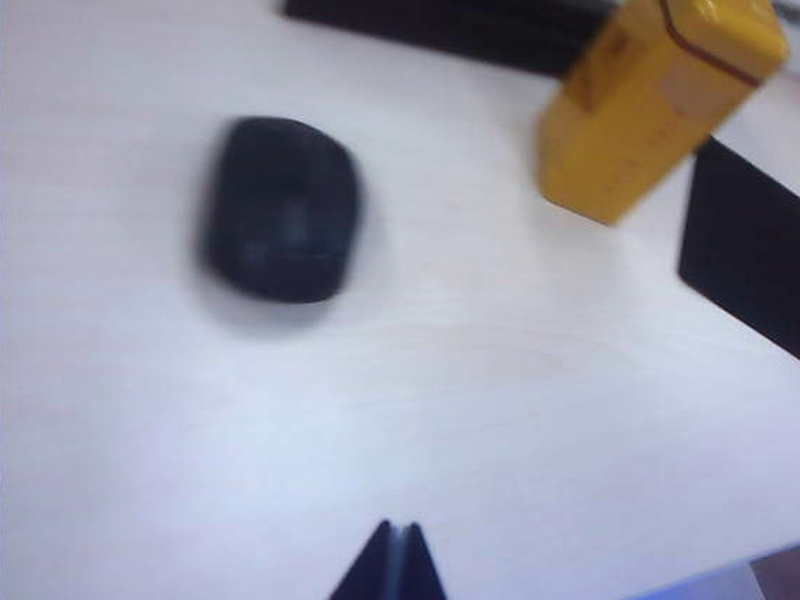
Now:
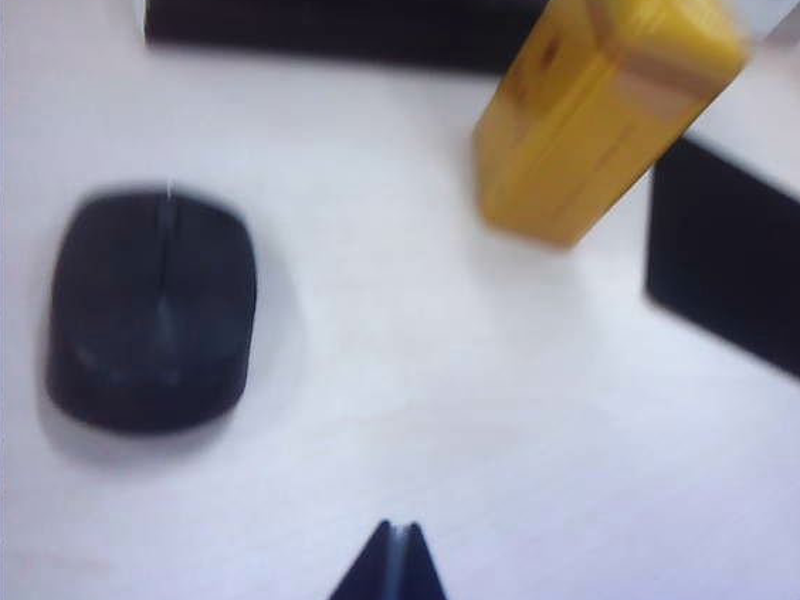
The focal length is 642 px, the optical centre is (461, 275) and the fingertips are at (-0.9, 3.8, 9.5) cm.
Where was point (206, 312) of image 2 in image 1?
[327, 214]
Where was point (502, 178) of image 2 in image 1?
[563, 154]
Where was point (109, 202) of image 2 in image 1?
[261, 121]
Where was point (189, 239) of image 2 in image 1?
[317, 160]
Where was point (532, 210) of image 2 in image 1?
[586, 184]
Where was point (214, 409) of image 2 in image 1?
[321, 294]
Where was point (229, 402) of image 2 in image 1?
[331, 291]
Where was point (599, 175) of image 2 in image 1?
[649, 154]
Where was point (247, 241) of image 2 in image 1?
[357, 171]
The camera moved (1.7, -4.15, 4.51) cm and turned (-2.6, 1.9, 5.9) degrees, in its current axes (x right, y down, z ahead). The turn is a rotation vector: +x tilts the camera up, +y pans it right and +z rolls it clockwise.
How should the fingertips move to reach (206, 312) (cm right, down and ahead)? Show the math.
In image 1: (327, 214)
Lens distortion: small
Without the rotation = (327, 214) rotated by (2.6, -1.9, -5.9) degrees = (297, 199)
Shift in y = 199 − 312 = -113 px
Pixels from centre = 199 − 275 = -76 px
Depth = (focal length × move down − pixels from centre × move ahead) ÷ shift = (642 × (-4.15) − (-76) × 4.51) ÷ (-113) = (-2664.3 − (-342.76)) ÷ (-113) = -2321.54 ÷ (-113) = 20.5 cm
Right of the camera = (x − centre x) × depth ÷ focal length = (206 − 461) × 20.5 ÷ 642 = -8.1 cm
Down from the camera = (y − centre y) × depth ÷ focal length = (312 − 275) × 20.5 ÷ 642 = 1.2 cm
From the fingertips = (right, down, depth) − fingertips = (-8.1, 1.2, 20.5) − (-0.9, 3.8, 9.5) = (-7.2, -2.6, 11.0) cm
Between the fingers? no
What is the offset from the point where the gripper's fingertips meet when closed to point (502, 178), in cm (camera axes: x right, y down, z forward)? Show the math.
In image 1: (563, 154)
Lens distortion: small
Without the rotation = (563, 154) rotated by (2.6, -1.9, -5.9) degrees = (528, 115)
Shift in y = 115 − 178 = -63 px
Pixels from centre = 115 − 275 = -160 px
Depth = (focal length × move down − pixels from centre × move ahead) ÷ shift = (642 × (-4.15) − (-160) × 4.51) ÷ (-63) = (-2664.3 − (-721.6)) ÷ (-63) = -1942.7 ÷ (-63) = 30.8 cm
Right of the camera = (x − centre x) × depth ÷ focal length = (502 − 461) × 30.8 ÷ 642 = 2.0 cm
Down from the camera = (y − centre y) × depth ÷ focal length = (178 − 275) × 30.8 ÷ 642 = -4.7 cm
From the fingertips = (right, down, depth) − fingertips = (2.0, -4.7, 30.8) − (-0.9, 3.8, 9.5) = (2.9, -8.5, 21.3) cm
Between the fingers? no
